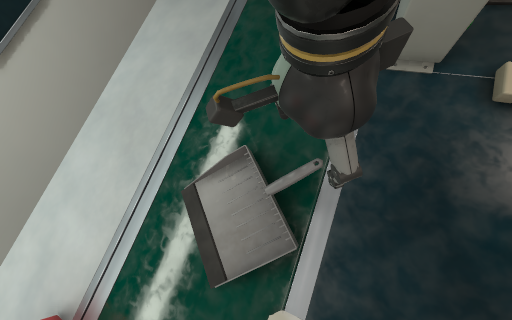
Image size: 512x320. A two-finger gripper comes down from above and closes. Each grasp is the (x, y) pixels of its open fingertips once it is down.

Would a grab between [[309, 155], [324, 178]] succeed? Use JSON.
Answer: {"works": false, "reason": "off_balance"}

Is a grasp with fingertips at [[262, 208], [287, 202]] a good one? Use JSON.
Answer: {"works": true}

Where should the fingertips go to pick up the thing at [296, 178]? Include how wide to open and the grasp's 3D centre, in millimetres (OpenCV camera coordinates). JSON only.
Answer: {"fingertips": [[270, 213], [287, 210]], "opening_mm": 38, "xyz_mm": [50, 112, 426]}

